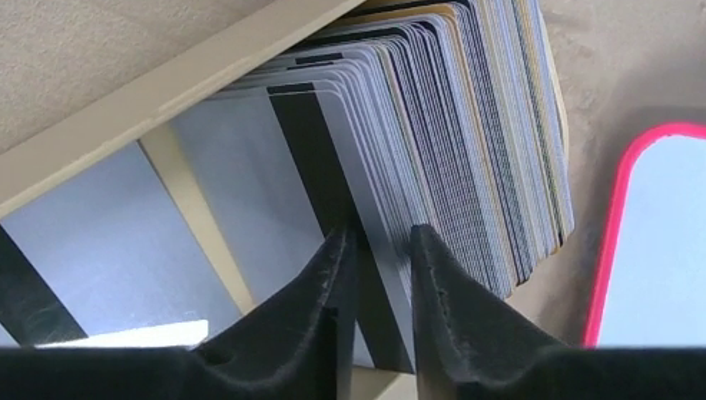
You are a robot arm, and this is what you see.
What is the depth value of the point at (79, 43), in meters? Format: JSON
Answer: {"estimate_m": 0.149}
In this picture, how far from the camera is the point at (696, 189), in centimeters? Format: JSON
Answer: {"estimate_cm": 26.0}
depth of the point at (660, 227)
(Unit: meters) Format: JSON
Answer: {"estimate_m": 0.264}
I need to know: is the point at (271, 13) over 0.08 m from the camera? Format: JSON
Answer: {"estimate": true}
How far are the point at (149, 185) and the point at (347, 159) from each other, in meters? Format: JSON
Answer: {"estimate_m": 0.055}
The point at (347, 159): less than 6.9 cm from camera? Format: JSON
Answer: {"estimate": false}
